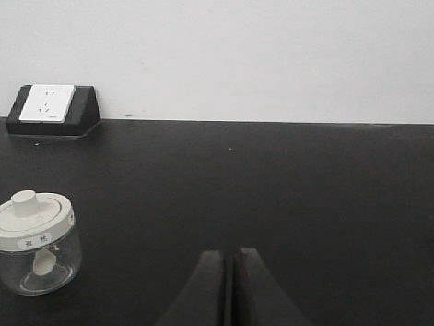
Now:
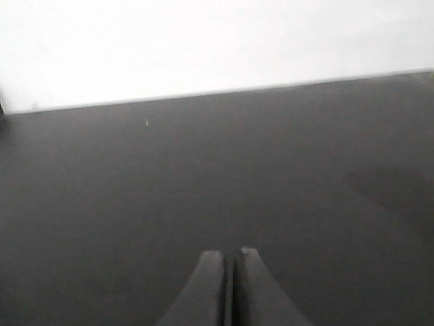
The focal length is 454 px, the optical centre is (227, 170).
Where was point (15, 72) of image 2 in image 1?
[115, 83]
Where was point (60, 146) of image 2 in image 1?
[149, 162]
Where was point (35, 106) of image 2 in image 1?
[129, 116]
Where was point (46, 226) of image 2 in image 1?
[134, 248]
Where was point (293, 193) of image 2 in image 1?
[368, 253]
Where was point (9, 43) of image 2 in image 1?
[114, 57]
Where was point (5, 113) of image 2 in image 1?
[102, 118]
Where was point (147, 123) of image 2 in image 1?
[230, 149]
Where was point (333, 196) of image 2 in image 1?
[408, 264]
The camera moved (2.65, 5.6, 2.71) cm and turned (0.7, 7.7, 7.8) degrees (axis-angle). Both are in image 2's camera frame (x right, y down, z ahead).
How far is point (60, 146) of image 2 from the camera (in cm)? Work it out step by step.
Same point in image 1: (149, 162)
Lens distortion: small
Without the rotation = (149, 162) rotated by (-0.7, -7.7, -7.8) degrees = (84, 183)
Parallax in y = 183 - 146 = 37 px
Pixels from centre = 183 - 170 = 13 px
Depth = (focal length * move down - pixels from centre * move ahead) / parallax = (454 * 5.6 - 13 * 2.71) / 37 = (2542.4 - 35.23) / 37 = 2507.17 / 37 = 67.8 cm
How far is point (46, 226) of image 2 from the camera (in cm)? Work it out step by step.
Same point in image 1: (134, 248)
Lens distortion: small
Without the rotation = (134, 248) rotated by (-0.7, -7.7, -7.8) degrees = (81, 273)
Parallax in y = 273 - 226 = 47 px
Pixels from centre = 273 - 170 = 103 px
Depth = (focal length * move down - pixels from centre * move ahead) / parallax = (454 * 5.6 - 103 * 2.71) / 47 = (2542.4 - 279.13) / 47 = 2263.27 / 47 = 48.2 cm
